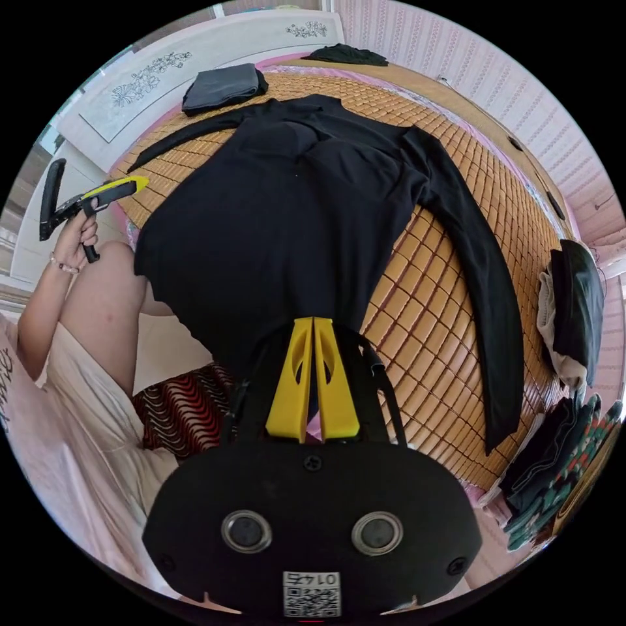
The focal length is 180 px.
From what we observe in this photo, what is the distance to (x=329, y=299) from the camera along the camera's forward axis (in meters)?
0.222

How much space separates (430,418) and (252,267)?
0.326 metres

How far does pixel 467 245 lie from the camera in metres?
0.212

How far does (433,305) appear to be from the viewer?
0.738 ft

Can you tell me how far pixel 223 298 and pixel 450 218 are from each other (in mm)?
366

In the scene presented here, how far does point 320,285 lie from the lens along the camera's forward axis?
22.2 centimetres

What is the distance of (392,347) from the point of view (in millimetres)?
223

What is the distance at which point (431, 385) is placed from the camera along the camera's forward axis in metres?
0.215

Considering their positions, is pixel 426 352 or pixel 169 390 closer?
pixel 426 352

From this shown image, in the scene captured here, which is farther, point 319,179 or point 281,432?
point 319,179

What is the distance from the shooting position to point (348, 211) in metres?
0.228

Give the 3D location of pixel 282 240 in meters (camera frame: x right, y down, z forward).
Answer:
(-0.042, -0.104, 0.226)

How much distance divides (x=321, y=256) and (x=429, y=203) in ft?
0.701

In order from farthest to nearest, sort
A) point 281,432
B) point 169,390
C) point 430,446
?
point 169,390 → point 430,446 → point 281,432

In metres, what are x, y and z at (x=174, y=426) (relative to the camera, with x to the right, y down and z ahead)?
(-0.263, 0.200, 0.247)

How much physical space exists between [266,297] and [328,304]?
0.253 ft

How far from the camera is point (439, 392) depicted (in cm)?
21.4

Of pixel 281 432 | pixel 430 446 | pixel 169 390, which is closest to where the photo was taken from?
pixel 281 432

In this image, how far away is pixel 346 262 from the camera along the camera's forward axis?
8.64 inches

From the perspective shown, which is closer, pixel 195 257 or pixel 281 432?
pixel 281 432

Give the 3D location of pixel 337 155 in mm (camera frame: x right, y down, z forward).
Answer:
(38, -270, 229)

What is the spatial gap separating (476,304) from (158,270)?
51.8 centimetres

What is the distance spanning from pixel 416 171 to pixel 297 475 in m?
0.399
